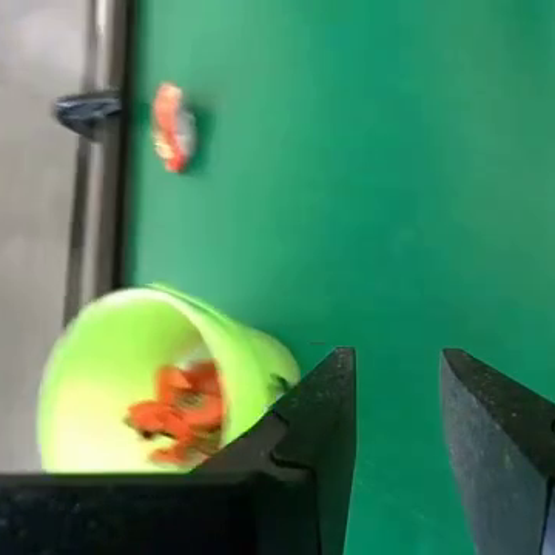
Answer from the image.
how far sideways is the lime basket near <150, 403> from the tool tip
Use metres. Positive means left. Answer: 0.157
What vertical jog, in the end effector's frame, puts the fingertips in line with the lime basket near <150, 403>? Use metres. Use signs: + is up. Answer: -0.147
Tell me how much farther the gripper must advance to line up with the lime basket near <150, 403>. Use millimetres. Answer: 208
